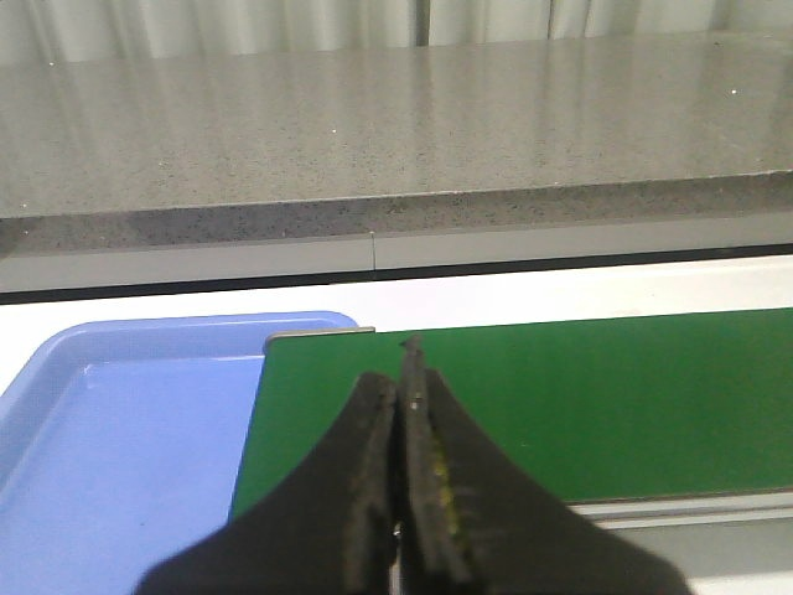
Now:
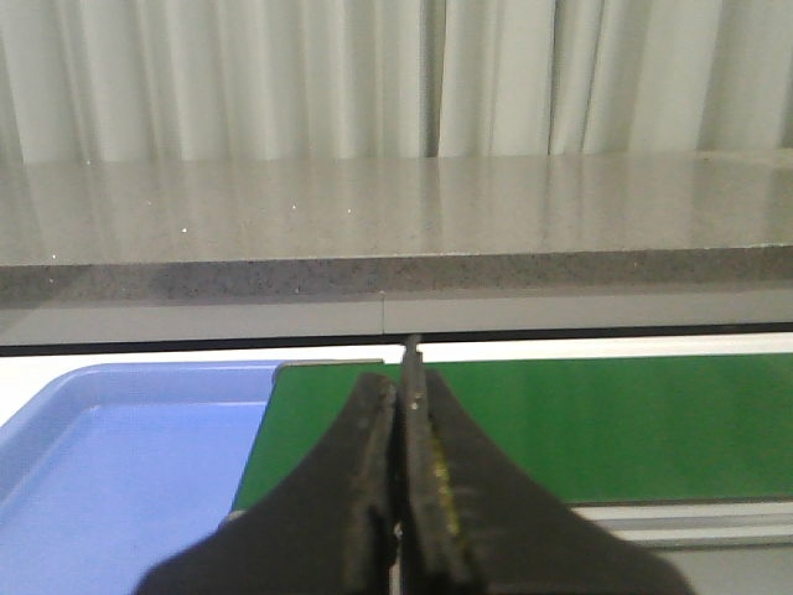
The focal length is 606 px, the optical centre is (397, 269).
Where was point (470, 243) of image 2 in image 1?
[462, 176]
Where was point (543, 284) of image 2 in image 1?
[538, 218]
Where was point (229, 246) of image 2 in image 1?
[209, 184]
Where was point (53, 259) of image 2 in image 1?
[24, 209]
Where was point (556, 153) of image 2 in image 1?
[557, 36]
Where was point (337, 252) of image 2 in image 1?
[323, 191]
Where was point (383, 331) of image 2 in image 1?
[373, 267]
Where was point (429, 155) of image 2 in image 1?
[419, 43]
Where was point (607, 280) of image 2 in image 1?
[605, 212]
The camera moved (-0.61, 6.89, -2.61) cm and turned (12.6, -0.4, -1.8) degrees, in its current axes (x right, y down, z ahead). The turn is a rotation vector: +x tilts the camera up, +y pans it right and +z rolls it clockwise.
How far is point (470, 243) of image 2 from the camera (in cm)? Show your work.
Match in image 1: (462, 176)
Lens distortion: small
Without the rotation = (462, 176) rotated by (-12.6, 0.4, 1.8) degrees = (466, 312)
Parallax in y = 312 − 243 = 69 px
Pixels from centre = 312 − 269 = 43 px
Depth = (focal length × move down − pixels from centre × move ahead) ÷ parallax = (606 × 6.89 − 43 × (-2.61)) ÷ 69 = (4175.34 − (-112.23)) ÷ 69 = 4287.57 ÷ 69 = 62.1 cm
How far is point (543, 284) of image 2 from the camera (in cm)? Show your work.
Match in image 1: (538, 218)
Lens distortion: small
Without the rotation = (538, 218) rotated by (-12.6, 0.4, 1.8) degrees = (543, 356)
Parallax in y = 356 − 284 = 72 px
Pixels from centre = 356 − 269 = 87 px
Depth = (focal length × move down − pixels from centre × move ahead) ÷ parallax = (606 × 6.89 − 87 × (-2.61)) ÷ 72 = (4175.34 − (-227.07)) ÷ 72 = 4402.41 ÷ 72 = 61.1 cm
